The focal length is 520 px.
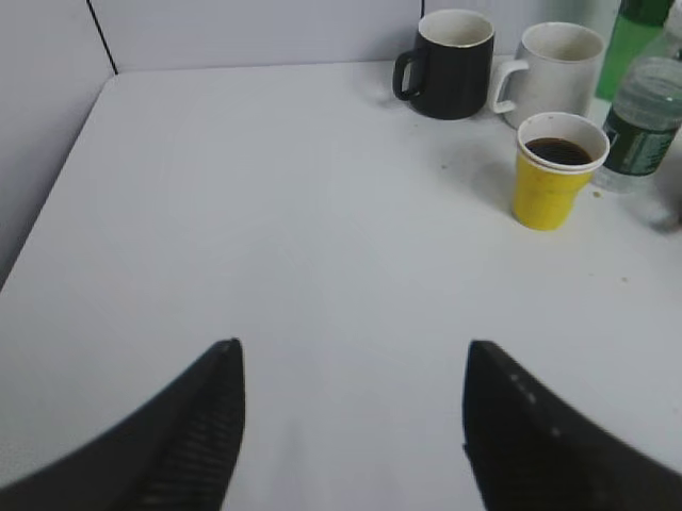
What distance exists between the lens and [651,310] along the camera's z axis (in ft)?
1.350

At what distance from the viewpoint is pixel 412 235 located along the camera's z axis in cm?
47.0

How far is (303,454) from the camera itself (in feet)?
1.122

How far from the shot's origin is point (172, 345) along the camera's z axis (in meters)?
0.399

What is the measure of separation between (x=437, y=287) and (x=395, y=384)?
95mm

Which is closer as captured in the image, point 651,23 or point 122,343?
point 122,343

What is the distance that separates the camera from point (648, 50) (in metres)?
0.446

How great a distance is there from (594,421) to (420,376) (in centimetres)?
11.7

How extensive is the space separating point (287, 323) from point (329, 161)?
0.660 ft

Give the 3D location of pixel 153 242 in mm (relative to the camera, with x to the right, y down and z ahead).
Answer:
(-168, 4, 473)

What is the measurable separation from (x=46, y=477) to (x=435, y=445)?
0.310m

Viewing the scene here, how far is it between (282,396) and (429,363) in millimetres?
109

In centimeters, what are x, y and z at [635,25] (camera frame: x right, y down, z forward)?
(29.8, -21.5, 53.4)

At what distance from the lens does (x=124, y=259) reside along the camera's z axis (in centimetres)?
46.0

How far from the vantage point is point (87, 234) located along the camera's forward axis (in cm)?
48.1

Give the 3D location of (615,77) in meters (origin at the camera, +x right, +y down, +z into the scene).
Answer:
(0.298, -0.174, 0.574)

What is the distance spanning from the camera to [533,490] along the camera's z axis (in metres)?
0.084

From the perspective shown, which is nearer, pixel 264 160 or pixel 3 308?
pixel 3 308

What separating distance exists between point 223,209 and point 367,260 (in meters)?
0.150

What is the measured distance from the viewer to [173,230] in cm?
48.1

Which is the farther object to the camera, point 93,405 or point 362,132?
point 362,132
